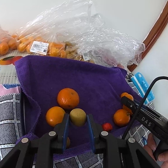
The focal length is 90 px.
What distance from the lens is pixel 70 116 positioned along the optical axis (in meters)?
0.115

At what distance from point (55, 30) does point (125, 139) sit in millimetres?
373

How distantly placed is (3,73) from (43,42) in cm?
14.1

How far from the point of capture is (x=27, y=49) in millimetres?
222

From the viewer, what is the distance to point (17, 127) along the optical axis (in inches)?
4.04

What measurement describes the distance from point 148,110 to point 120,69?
22.4 cm

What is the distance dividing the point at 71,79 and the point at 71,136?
0.142 metres

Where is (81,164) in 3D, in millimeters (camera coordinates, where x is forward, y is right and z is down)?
(108, -2, 135)

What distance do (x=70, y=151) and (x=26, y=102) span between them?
101 millimetres

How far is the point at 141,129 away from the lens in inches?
9.27

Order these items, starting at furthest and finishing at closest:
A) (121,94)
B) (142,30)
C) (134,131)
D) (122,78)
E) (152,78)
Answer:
(152,78)
(142,30)
(122,78)
(121,94)
(134,131)

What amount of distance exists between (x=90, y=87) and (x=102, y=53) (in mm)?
147

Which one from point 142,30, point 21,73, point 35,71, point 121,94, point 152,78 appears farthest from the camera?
point 152,78

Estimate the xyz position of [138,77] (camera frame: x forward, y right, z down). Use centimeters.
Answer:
(38.7, 27.0, -3.7)

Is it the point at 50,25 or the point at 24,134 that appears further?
the point at 50,25

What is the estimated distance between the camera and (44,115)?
13.8 centimetres

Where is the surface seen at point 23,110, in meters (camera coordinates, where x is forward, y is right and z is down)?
(0.105, -0.087, 0.037)

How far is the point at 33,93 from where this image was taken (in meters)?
0.152

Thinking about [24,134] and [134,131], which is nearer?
[24,134]

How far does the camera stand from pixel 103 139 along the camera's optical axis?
0.224ft

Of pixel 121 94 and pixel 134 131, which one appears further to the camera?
pixel 121 94

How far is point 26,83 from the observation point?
0.133 meters

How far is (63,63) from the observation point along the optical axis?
0.226 metres
